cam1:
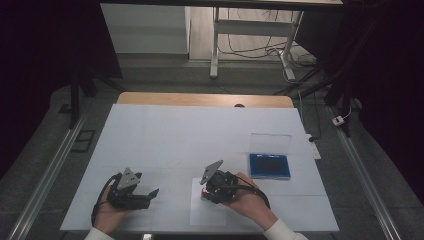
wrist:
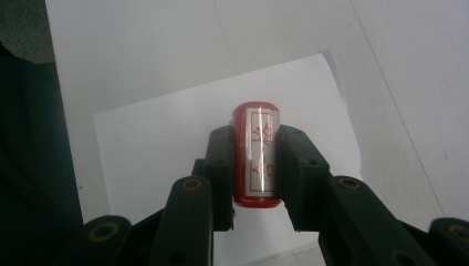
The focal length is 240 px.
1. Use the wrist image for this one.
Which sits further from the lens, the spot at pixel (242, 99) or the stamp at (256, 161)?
spot at pixel (242, 99)
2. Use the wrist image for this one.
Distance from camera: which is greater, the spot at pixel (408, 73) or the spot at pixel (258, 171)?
spot at pixel (408, 73)
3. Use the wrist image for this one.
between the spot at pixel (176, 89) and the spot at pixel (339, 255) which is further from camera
spot at pixel (176, 89)
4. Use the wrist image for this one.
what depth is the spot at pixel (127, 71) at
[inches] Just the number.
5.9
